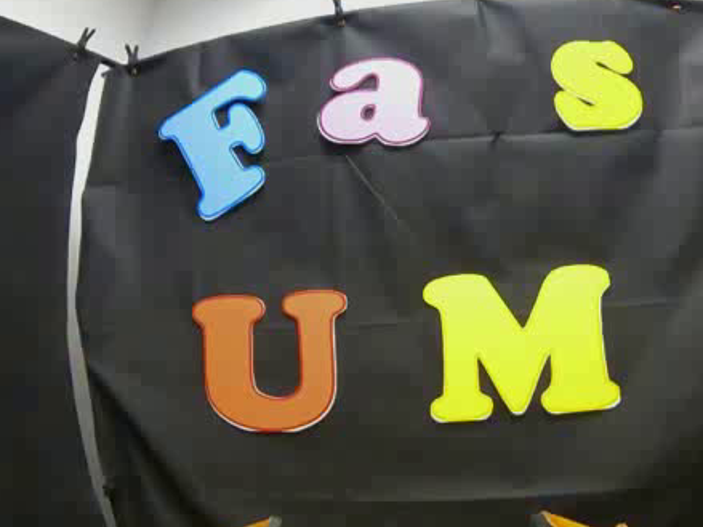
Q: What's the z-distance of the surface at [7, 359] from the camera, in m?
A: approx. 0.857 metres
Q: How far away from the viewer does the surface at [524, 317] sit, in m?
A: approx. 0.828 metres
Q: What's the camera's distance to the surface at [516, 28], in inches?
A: approx. 38.3 inches
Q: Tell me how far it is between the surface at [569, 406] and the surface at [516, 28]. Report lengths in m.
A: approx. 0.888 metres
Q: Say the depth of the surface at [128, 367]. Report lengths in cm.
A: approx. 102.2 centimetres
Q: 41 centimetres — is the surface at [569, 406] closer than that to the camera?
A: no
